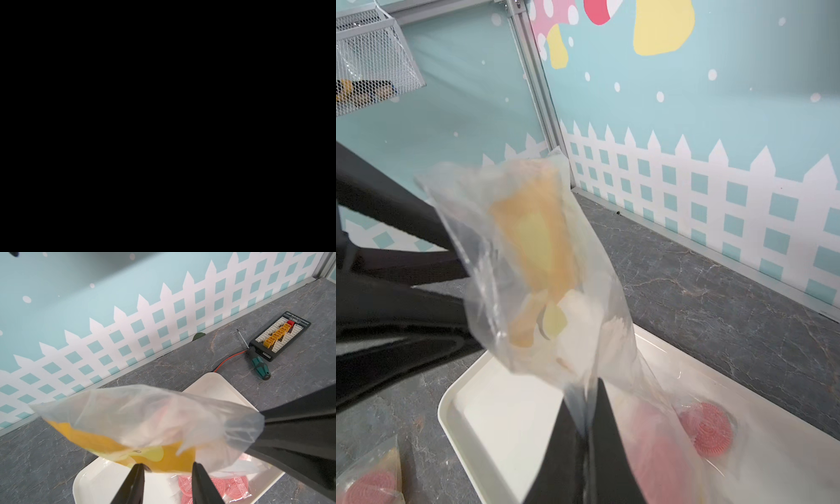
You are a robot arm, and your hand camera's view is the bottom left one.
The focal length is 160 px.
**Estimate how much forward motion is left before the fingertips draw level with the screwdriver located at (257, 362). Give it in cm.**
That'd be 28.6cm.

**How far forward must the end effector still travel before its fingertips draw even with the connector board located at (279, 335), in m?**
0.334m or so.

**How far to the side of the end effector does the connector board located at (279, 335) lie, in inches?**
Should be 11.0in to the right.

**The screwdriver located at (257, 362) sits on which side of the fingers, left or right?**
Looks like right.

